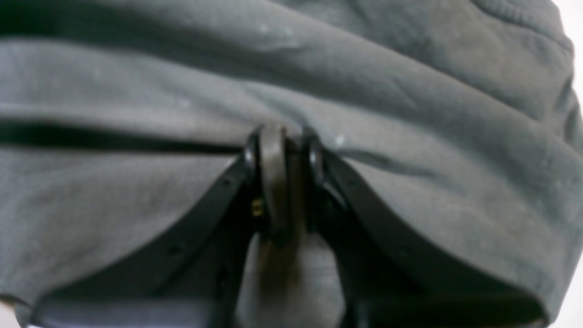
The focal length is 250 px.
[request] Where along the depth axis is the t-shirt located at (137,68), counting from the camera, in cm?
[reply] That's 11.9 centimetres.
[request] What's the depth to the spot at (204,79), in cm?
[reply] Its depth is about 12.0 centimetres.
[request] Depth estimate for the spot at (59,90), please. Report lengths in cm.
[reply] 11.5 centimetres.
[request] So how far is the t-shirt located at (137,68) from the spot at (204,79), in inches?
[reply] 1.3 inches or so.
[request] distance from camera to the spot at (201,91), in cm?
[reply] Around 12.0 centimetres.
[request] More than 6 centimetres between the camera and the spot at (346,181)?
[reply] yes
